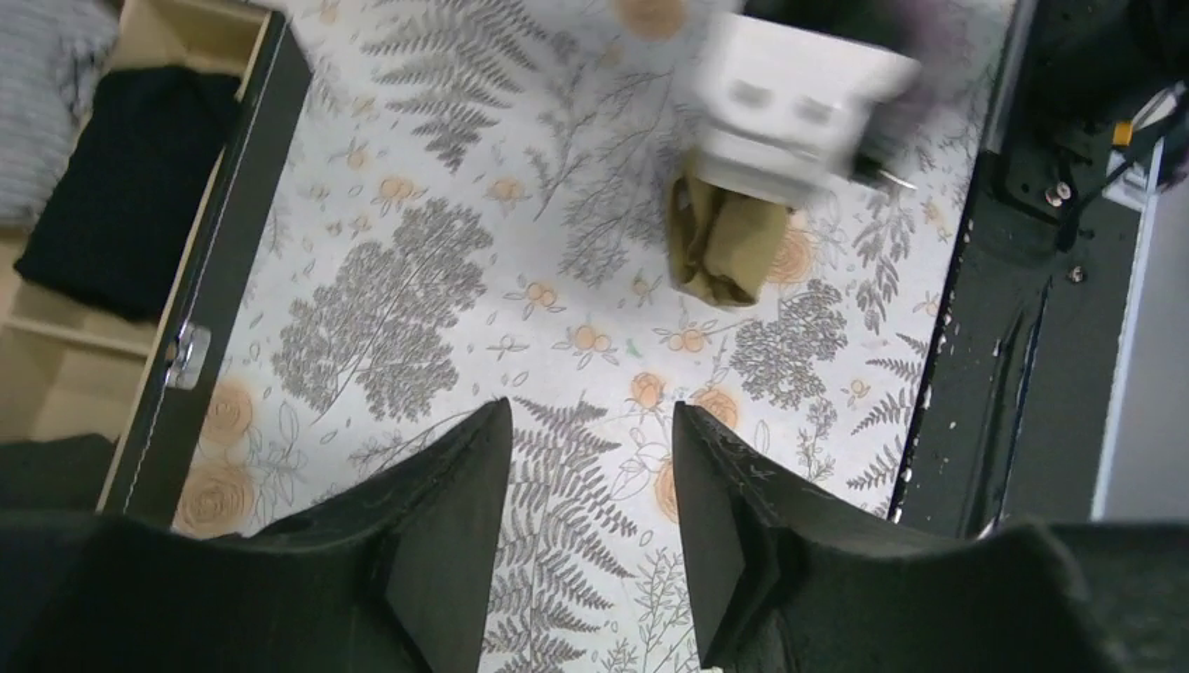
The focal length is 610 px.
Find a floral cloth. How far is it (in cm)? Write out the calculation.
Pixel: (460, 286)
Endpoints: (266, 233), (920, 372)
Size in the image = sqrt((920 - 266)**2 + (372 - 233)**2) = 669 px
Real size ~ 37.4 cm
Distance from the camera = focal length * real size / size in the image = 610 * 37.4 / 669 = 34.1 cm
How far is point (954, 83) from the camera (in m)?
0.401
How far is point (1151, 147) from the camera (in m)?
0.416
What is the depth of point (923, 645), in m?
0.041
